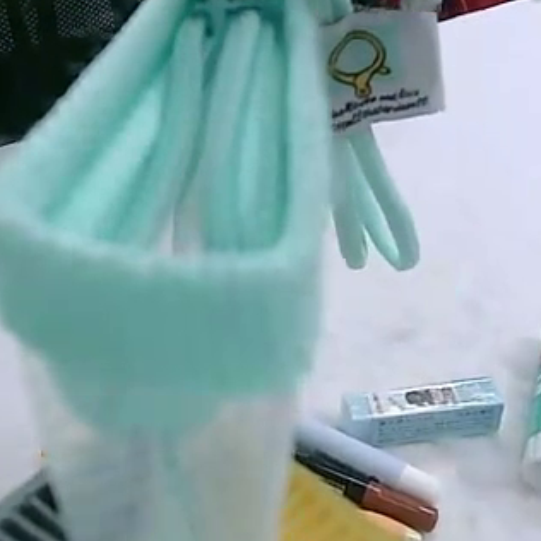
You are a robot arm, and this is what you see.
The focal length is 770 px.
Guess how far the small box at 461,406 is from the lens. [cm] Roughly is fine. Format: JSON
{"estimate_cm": 29}
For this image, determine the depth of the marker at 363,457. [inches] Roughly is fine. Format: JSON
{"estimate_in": 11}
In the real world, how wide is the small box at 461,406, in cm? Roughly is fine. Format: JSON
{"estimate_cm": 2}
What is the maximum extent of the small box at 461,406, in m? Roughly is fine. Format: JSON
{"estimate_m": 0.06}
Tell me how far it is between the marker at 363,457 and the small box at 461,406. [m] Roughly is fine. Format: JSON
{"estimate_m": 0.04}
